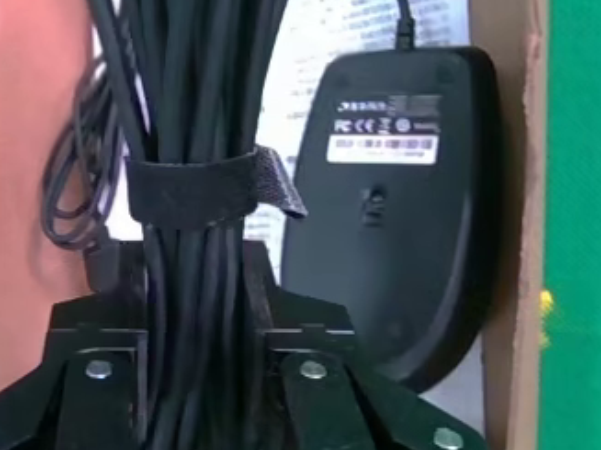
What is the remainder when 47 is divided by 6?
The remainder is 5, because 6 times 7 is 42 and 47 minus 42 is 5.
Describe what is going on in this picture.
A close-up view from above shows a gripper with dark jaws and metal screws, near a thick strapped bundle of cables. Beyond it, an upturned device lies on printed paper beside a cardboard edge. There is a green surface on the right and a pinkish one on the left.
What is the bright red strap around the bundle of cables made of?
The strap is black, not red; it looks like a hook-and-loop fabric.
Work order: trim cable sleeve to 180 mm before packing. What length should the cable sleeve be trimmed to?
180 mm
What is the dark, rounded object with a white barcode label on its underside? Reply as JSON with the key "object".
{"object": "computer mouse"}
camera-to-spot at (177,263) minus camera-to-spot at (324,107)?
Something like -10.5 cm.
